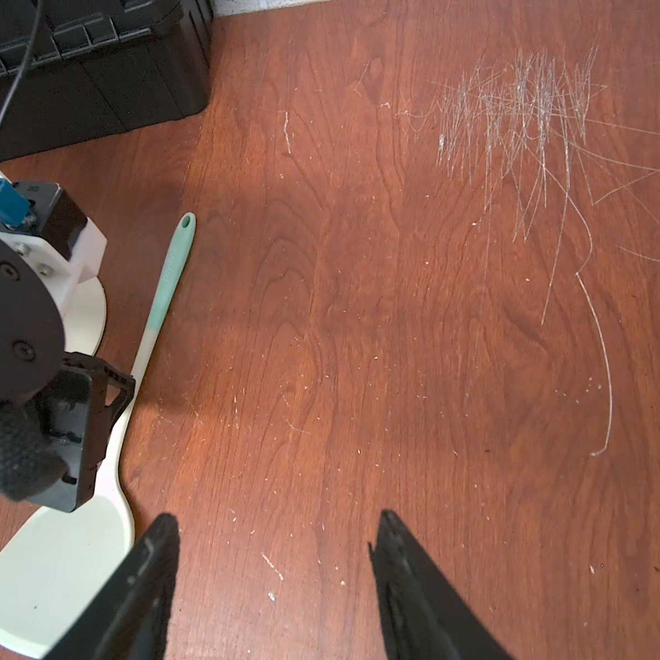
Which way in the onboard image, up or down, gets the tool pointing at the black toolbox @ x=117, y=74?
Should be up.

Right or left: which way to slide the gripper toward the teal handle?
From what I can see, left.

For alignment with the black toolbox, would you move the gripper left or right?
My answer: left.

